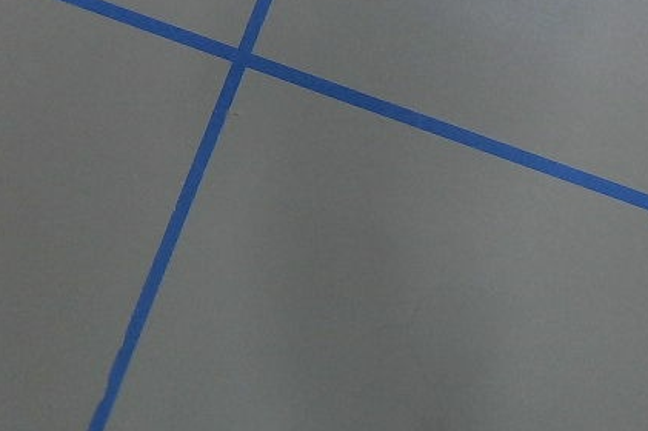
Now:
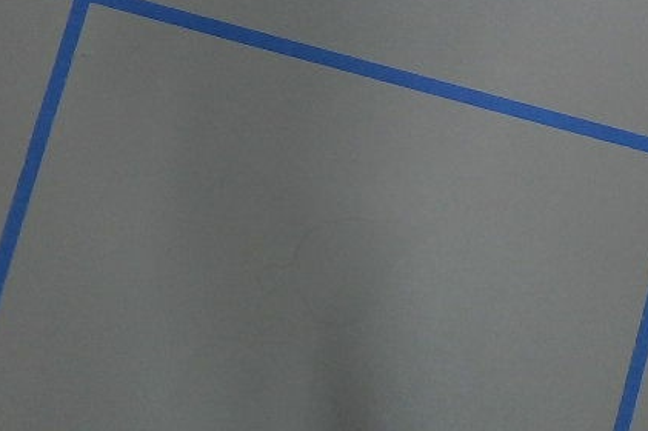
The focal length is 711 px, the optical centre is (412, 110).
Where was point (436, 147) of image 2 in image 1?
[551, 225]
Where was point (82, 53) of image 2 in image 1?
[235, 112]
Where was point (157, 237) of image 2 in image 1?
[287, 287]
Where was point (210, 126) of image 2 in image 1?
[343, 189]
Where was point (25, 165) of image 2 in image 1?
[175, 210]
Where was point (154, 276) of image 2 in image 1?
[281, 323]
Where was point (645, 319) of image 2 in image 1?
out of view
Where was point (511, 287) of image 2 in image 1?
[616, 367]
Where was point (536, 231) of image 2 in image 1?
[643, 315]
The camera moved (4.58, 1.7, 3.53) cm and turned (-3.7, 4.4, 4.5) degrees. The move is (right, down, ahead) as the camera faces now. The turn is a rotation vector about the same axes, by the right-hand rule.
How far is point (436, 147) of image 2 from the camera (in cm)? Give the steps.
In image 1: (551, 225)
Lens distortion: small
Corrected for the turn = (551, 225) rotated by (3.7, -4.4, -4.5) degrees = (501, 168)
Disparity in x = 501 - 436 = 65 px
Pixels from centre = 501 - 412 = 89 px
Depth = (focal length × move right - pixels from centre × move ahead) / disparity = (711 × 4.58 - 89 × 3.53) / 65 = (3256.38 - 314.17) / 65 = 2942.21 / 65 = 45.3 cm
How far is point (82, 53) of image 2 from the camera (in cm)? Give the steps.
In image 1: (235, 112)
Lens distortion: small
Corrected for the turn = (235, 112) rotated by (3.7, -4.4, -4.5) degrees = (174, 82)
Disparity in x = 174 - 82 = 92 px
Pixels from centre = 174 - 412 = -238 px
Depth = (focal length × move right - pixels from centre × move ahead) / disparity = (711 × 4.58 - (-238) × 3.53) / 92 = (3256.38 - (-840.14)) / 92 = 4096.52 / 92 = 44.5 cm
